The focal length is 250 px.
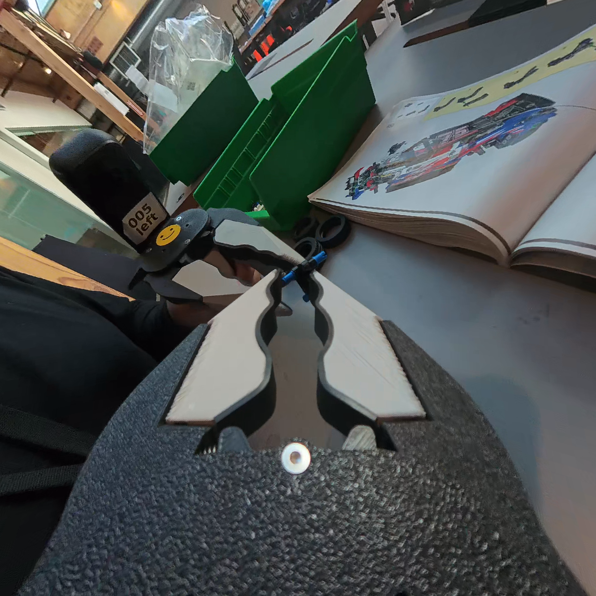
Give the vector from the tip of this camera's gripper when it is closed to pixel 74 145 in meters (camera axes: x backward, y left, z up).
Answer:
(-0.007, 0.142, 0.083)

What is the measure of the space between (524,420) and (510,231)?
111 mm

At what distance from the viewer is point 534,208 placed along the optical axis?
158mm

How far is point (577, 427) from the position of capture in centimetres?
12.0

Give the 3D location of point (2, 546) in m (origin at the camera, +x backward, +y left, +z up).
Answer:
(-0.148, 0.175, -0.147)

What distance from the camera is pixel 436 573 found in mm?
38

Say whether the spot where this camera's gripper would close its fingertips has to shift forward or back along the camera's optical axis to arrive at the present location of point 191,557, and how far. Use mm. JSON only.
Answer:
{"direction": "back", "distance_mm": 113}

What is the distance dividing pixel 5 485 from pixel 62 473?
0.03m

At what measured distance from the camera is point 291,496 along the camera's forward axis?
4.6 centimetres

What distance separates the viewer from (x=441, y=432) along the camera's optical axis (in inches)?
2.38

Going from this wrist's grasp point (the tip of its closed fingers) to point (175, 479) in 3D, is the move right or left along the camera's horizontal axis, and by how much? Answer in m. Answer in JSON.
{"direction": "left", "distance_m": 0.023}

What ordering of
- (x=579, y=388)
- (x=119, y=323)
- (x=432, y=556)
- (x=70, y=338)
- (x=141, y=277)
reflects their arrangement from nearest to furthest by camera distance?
(x=432, y=556) < (x=579, y=388) < (x=70, y=338) < (x=119, y=323) < (x=141, y=277)

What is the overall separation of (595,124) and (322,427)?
27.1 cm

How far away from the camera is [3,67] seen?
4.18 m

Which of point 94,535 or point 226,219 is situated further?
point 226,219

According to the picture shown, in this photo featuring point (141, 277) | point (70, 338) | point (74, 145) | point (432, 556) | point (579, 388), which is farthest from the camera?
point (141, 277)

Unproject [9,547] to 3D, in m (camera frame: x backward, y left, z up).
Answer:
(-0.149, 0.172, -0.149)

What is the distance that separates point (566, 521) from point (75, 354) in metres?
0.36

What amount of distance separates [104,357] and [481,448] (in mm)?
319

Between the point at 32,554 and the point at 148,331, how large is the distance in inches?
8.72

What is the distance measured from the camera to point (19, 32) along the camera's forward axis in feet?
10.29

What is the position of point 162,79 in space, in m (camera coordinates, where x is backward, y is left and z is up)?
(-0.544, 0.295, 0.475)

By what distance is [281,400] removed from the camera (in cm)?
23.7

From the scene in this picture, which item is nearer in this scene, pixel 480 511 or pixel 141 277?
pixel 480 511

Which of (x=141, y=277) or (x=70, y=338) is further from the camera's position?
(x=141, y=277)

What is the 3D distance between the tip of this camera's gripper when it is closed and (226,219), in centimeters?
10.3

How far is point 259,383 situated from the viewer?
0.235 feet
